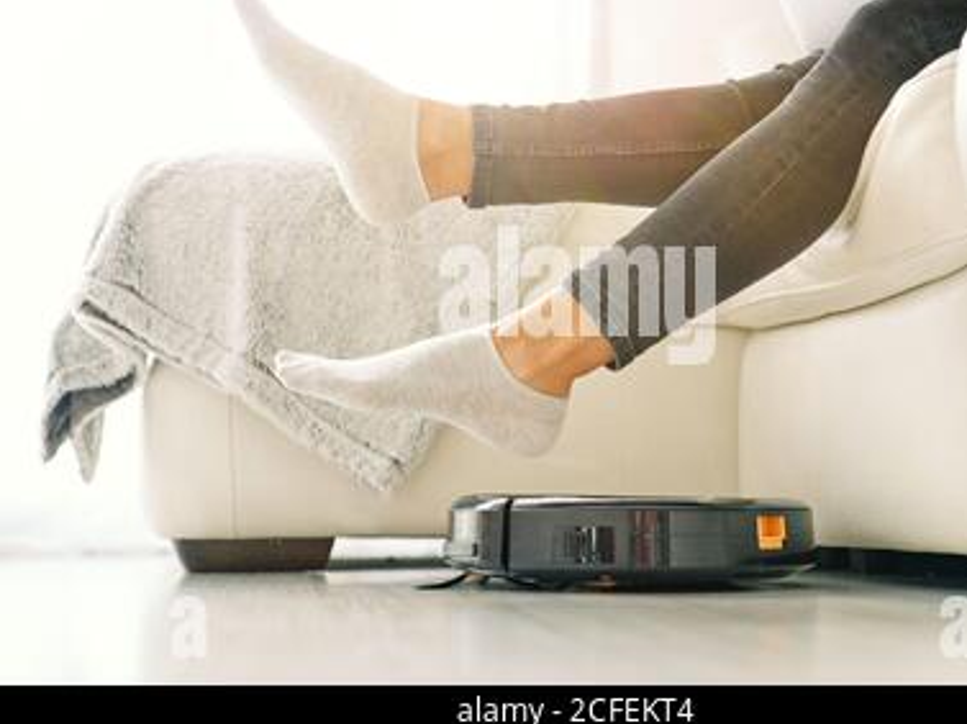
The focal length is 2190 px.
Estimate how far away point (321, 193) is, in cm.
230.4
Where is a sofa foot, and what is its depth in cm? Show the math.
Pixel: (255, 555)
Opposite edges: (178, 555), (332, 550)
Apparent size = √((332 − 178)² + (555 − 550)²) = 154 px
True size ≈ 16.3 cm
Distance = focal length × true size ÷ apparent size = 2190 × 16.3 ÷ 154 = 231.8 cm
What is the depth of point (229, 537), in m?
2.271
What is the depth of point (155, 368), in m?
2.282
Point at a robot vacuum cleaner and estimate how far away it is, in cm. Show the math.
Pixel: (627, 540)
Opposite edges: (450, 537), (811, 540)
Apparent size = √((811 − 450)² + (540 − 537)²) = 361 px
True size ≈ 32.3 cm
Distance = focal length × true size ÷ apparent size = 2190 × 32.3 ÷ 361 = 195.9 cm
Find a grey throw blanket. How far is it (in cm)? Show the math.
Pixel: (262, 296)
Opposite edges: (62, 322), (560, 229)
Apparent size = √((560 − 62)² + (322 − 229)²) = 507 px
True size ≈ 52.5 cm
Distance = focal length × true size ÷ apparent size = 2190 × 52.5 ÷ 507 = 226.8 cm
